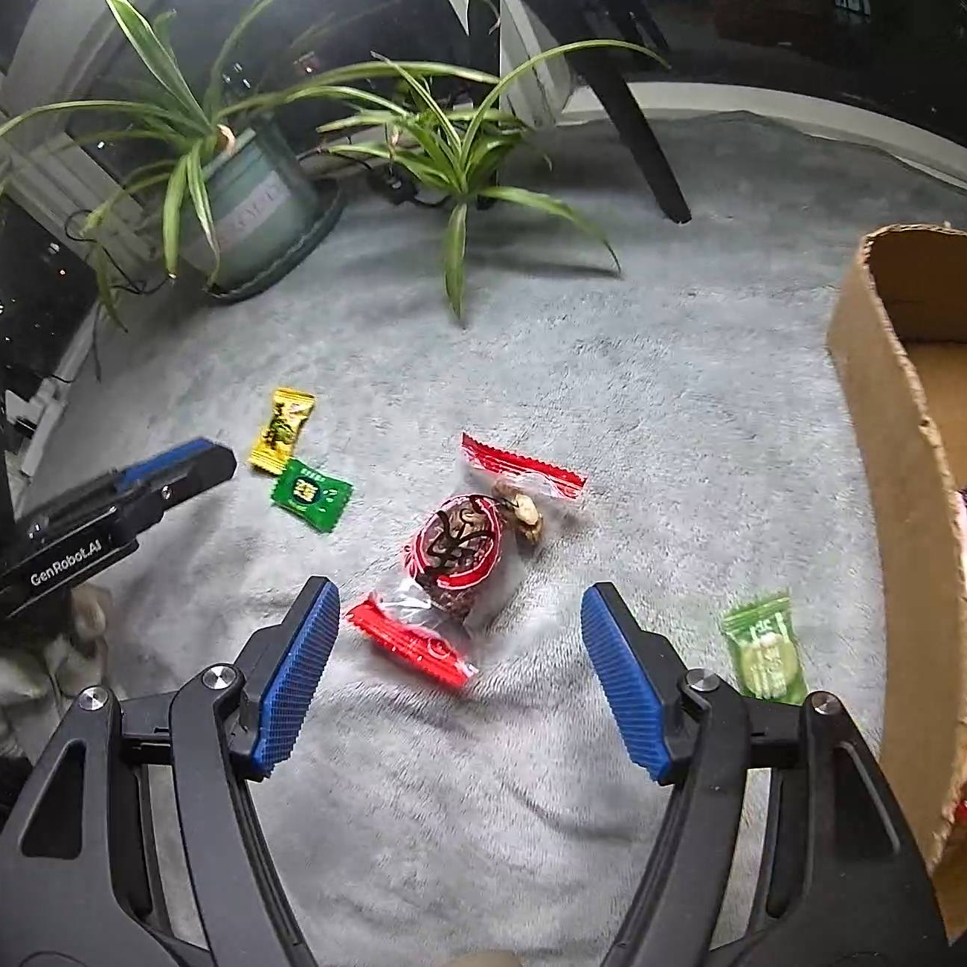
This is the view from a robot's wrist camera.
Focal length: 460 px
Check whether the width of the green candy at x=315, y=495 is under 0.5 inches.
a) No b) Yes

a

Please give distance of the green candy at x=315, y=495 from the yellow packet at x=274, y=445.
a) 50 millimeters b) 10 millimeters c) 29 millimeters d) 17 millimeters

a

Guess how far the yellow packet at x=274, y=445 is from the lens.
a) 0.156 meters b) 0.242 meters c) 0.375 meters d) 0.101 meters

b

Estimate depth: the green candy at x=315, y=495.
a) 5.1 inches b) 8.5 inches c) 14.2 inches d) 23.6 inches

b

